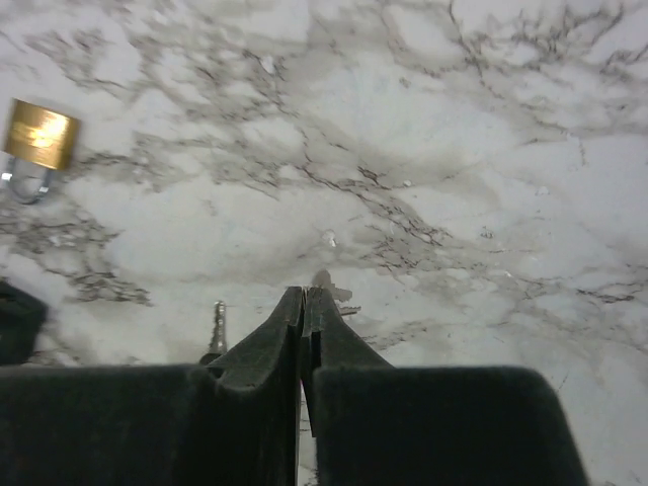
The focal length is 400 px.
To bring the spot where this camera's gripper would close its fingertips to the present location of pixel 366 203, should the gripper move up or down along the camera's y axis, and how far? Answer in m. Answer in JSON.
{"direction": "up", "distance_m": 0.045}

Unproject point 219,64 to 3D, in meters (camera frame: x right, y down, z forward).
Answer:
(-0.072, -0.122, 0.268)

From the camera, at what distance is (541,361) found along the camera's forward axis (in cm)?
24.0

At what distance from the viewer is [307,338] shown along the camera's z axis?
9.4cm

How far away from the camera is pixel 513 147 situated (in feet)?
0.781

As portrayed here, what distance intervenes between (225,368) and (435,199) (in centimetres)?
19.9

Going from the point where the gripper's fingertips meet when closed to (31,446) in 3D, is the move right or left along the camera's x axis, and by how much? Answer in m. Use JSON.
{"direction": "left", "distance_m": 0.016}

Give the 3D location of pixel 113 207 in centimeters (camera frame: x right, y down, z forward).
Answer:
(-15.3, -2.7, 28.7)

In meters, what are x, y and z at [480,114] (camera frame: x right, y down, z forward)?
(0.094, -0.079, 0.241)

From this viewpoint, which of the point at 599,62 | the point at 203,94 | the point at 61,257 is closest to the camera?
the point at 599,62

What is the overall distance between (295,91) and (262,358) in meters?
0.217

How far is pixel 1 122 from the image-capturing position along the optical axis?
0.985ft

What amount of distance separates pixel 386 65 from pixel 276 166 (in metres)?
0.094

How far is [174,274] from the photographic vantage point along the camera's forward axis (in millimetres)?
280

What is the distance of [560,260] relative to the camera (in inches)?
9.30

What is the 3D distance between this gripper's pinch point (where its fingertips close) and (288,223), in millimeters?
121

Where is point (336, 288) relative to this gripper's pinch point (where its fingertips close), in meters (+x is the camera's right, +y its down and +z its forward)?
(0.014, 0.010, 0.111)

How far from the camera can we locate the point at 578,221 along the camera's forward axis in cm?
23.4

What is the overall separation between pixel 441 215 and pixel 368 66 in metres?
0.105

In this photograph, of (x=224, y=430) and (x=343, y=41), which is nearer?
(x=224, y=430)

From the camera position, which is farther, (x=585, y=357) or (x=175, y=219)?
(x=175, y=219)

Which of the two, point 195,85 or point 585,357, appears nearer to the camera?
point 585,357

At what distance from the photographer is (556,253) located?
9.30 inches

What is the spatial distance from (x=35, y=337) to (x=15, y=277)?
0.049 metres

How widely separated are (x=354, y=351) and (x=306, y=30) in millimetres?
237

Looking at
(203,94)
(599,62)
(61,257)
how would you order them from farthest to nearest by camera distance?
(61,257)
(203,94)
(599,62)

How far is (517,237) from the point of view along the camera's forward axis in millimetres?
240
